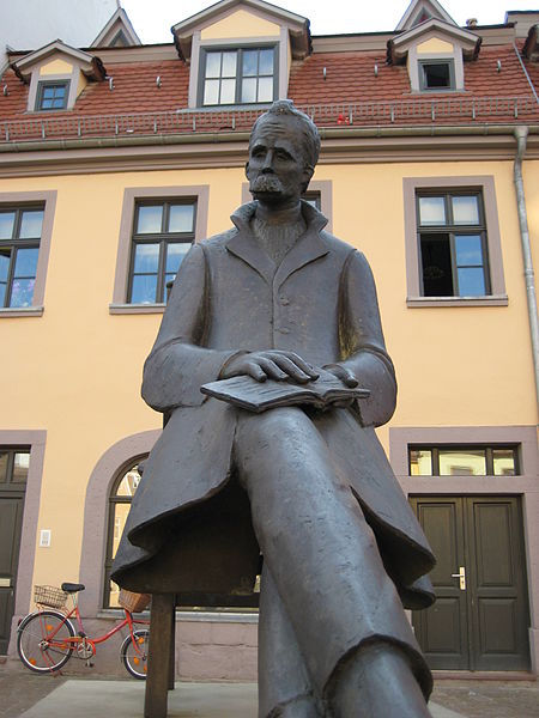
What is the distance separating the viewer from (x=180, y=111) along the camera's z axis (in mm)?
12102

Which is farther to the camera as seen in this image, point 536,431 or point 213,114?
point 213,114

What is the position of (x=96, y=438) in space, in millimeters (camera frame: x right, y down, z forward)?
(-2311, 1064, 10117)

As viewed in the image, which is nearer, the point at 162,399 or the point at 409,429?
the point at 162,399

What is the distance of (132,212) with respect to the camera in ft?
36.7

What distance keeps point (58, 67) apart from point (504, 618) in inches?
450

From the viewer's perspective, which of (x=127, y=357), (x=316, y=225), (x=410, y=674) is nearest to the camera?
(x=410, y=674)

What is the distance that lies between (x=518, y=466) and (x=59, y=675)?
6.28m

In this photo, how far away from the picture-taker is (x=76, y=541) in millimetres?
9781

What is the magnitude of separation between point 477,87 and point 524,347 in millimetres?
4795

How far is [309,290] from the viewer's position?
2.44 metres

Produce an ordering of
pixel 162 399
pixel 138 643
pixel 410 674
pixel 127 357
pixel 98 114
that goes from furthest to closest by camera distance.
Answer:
1. pixel 98 114
2. pixel 127 357
3. pixel 138 643
4. pixel 162 399
5. pixel 410 674

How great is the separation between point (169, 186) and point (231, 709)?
31.5 ft

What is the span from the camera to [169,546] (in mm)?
2090

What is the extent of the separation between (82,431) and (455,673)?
5.62 m

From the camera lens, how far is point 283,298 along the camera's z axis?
7.88 feet

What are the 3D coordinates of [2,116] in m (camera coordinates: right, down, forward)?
(-4.58, -4.16, 13.01)

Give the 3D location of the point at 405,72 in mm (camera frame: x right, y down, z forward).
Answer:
(2303, -4860, 12836)

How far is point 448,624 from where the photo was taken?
947 centimetres

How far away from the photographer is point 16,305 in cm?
1116

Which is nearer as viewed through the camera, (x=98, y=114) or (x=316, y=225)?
(x=316, y=225)

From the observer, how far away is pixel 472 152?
10914 mm

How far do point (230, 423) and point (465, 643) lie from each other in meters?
8.61
